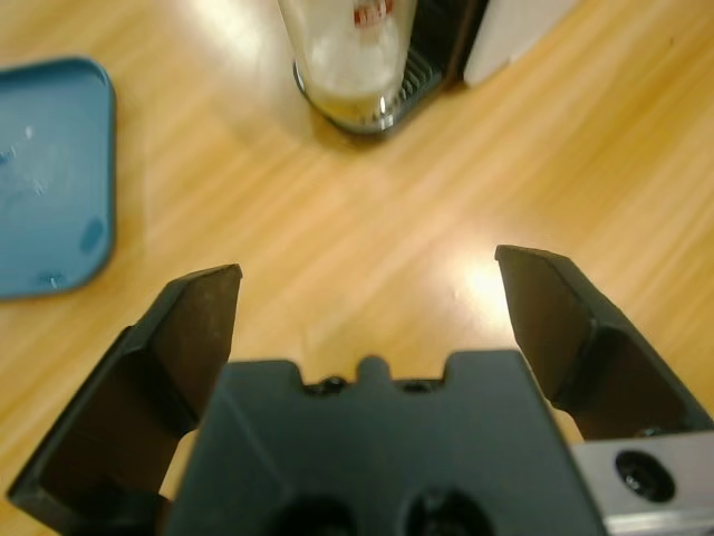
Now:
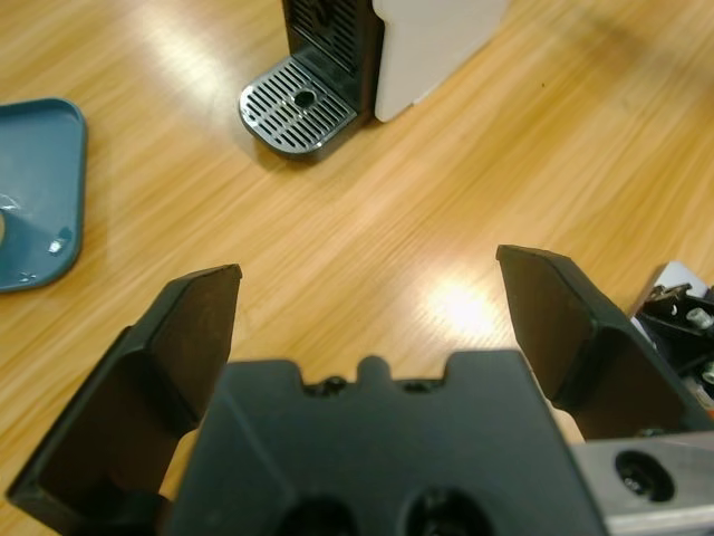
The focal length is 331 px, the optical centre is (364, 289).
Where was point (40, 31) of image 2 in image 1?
out of view
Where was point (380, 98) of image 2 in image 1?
[475, 56]
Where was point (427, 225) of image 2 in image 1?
[521, 222]
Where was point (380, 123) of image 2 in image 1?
[467, 88]
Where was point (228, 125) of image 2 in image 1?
[279, 90]
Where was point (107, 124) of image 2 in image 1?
[138, 88]
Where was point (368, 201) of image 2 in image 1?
[448, 190]
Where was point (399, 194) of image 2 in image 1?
[488, 182]
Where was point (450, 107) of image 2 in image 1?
[556, 66]
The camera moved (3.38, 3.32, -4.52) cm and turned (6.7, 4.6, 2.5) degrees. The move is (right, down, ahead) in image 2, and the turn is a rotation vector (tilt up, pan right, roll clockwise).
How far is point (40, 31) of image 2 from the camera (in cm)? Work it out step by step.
In image 1: out of view, so can't triangulate
Estimated depth ~ 30.3 cm
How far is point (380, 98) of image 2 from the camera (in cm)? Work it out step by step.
In image 1: (475, 56)
Lens distortion: small
With the camera's turn undone = (475, 56) rotated by (-6.7, -4.6, -2.5) degrees = (431, 110)
Parallax in x = 431 - 380 = 51 px
Pixels from centre = 431 - 364 = 67 px
Depth = (focal length * move right - pixels from centre * move ahead) / parallax = (331 * 3.38 - 67 * (-4.52)) / 51 = (1118.78 - (-302.84)) / 51 = 1421.62 / 51 = 27.9 cm
